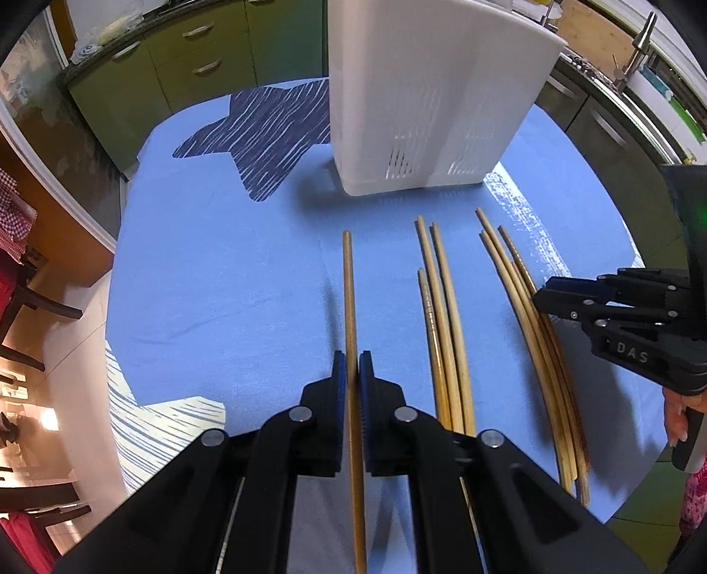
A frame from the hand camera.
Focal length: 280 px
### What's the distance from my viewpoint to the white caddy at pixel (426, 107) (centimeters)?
Roughly 13 centimeters.

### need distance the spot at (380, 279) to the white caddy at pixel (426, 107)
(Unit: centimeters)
I'd say 11 centimeters.

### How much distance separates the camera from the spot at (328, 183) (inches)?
Estimated at 8 inches.

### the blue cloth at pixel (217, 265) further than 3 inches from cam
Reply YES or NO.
YES

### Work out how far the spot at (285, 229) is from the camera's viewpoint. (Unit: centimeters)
19 centimeters or so.

